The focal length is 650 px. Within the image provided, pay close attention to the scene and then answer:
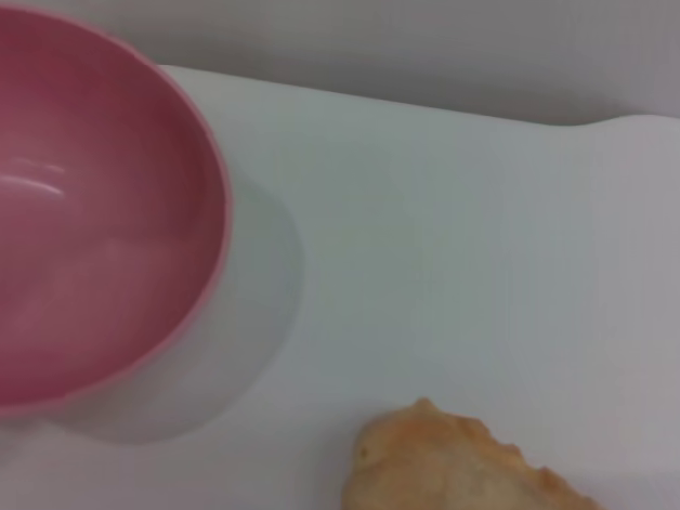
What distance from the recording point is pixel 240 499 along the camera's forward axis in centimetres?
25.9

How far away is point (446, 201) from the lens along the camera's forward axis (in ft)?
1.17

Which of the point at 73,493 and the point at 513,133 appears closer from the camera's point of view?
the point at 73,493

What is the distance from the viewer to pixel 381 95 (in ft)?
1.42

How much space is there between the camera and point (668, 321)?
0.997 ft

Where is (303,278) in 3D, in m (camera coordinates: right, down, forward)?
(-0.018, 0.012, 0.325)

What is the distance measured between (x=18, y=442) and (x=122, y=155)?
0.14m

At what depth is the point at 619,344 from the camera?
0.973 feet

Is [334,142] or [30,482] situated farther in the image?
[334,142]

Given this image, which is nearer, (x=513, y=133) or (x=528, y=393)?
(x=528, y=393)

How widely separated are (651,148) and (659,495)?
20.5 centimetres

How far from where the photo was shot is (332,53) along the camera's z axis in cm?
41.8

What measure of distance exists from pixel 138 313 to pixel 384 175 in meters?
0.15

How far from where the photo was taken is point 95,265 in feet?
1.06

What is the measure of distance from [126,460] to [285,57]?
0.895 feet

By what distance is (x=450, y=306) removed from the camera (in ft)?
1.02

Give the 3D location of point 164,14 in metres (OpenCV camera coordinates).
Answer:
(-0.115, -0.157, 0.435)

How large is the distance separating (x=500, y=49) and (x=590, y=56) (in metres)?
0.05

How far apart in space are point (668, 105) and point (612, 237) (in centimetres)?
10.4

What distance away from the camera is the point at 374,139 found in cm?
38.9

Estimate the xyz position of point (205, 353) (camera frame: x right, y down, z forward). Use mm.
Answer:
(-61, 45, 299)
